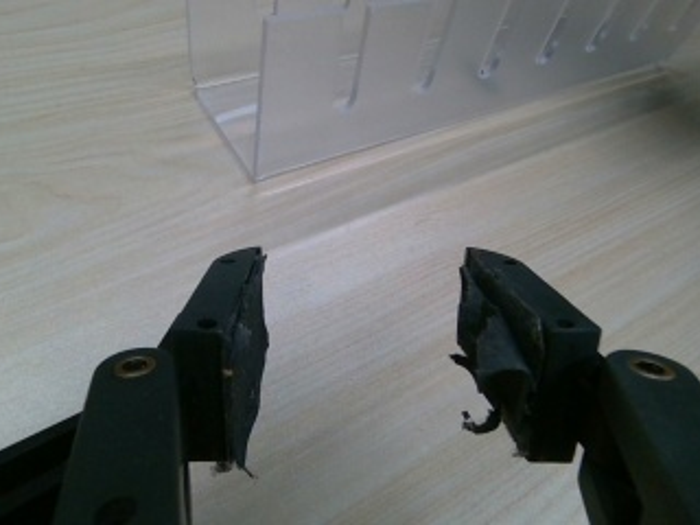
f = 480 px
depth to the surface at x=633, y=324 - 0.214 m
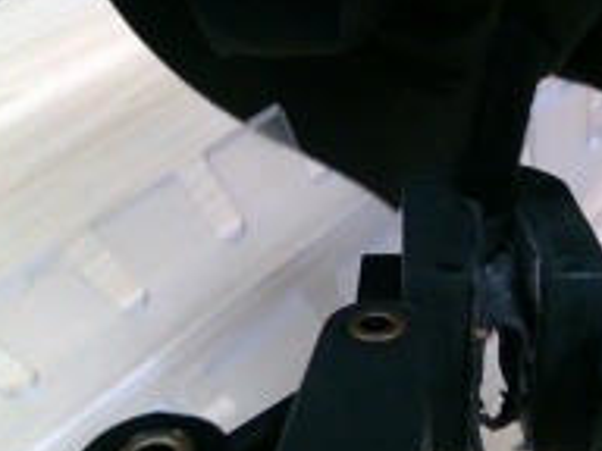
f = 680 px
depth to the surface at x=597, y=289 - 0.074 m
